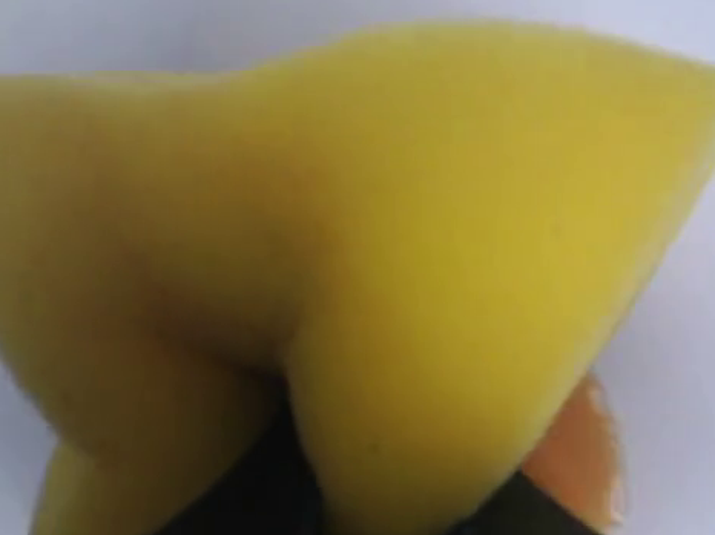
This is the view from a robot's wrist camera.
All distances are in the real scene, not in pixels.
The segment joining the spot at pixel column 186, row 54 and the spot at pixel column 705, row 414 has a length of 12.5 centimetres.
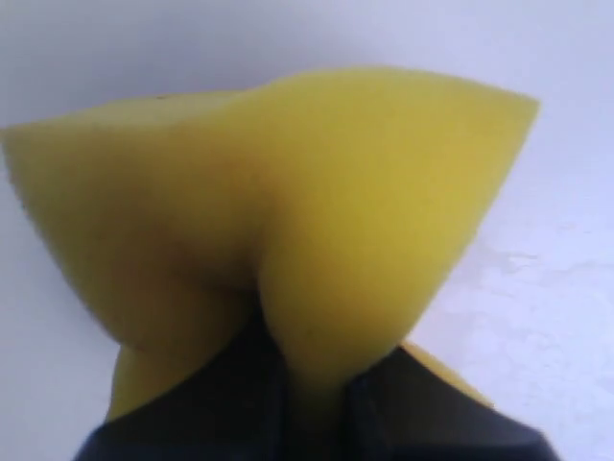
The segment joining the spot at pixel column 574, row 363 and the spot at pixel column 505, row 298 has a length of 3.2 centimetres.
